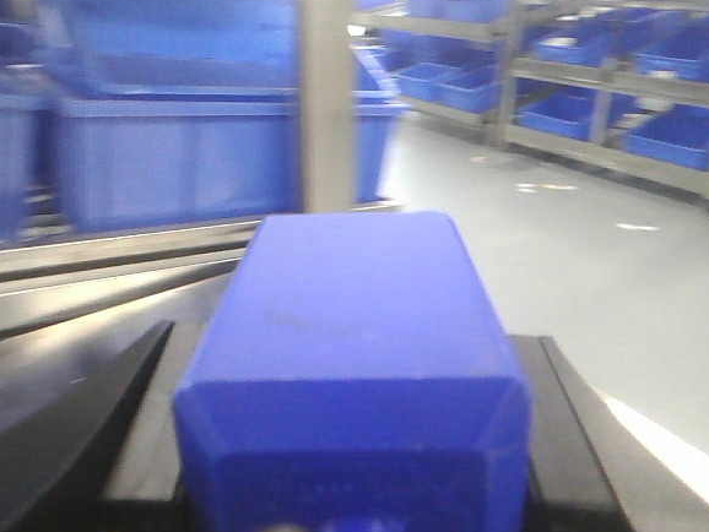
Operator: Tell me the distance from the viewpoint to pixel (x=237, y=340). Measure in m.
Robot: 0.080m.
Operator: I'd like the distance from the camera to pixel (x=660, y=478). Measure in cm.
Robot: 7.5cm.
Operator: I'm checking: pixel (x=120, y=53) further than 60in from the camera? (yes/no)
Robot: No.
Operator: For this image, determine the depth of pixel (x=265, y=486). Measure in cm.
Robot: 7.2cm.
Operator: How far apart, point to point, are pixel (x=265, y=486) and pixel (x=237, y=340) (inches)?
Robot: 0.7in.
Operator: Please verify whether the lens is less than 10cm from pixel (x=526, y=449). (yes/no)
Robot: Yes.
